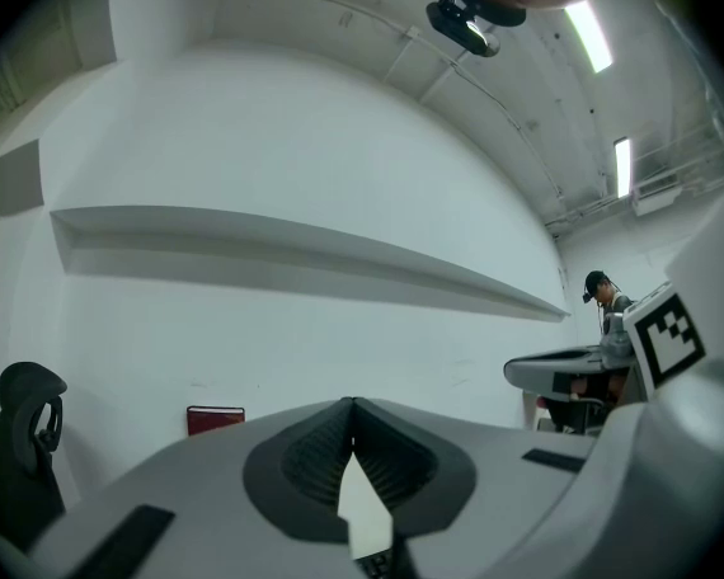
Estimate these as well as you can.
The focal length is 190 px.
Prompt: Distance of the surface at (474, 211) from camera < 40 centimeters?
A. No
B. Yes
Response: A

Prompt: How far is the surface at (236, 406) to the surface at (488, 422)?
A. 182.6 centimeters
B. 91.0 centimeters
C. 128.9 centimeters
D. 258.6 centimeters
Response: C

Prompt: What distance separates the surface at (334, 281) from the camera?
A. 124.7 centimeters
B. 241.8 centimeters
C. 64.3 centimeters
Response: C

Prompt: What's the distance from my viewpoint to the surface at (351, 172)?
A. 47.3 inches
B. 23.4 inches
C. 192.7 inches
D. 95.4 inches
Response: B

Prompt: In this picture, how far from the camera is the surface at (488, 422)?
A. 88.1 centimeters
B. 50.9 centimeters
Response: A

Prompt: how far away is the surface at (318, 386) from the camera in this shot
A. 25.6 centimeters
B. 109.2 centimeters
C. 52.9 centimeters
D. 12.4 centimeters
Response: C

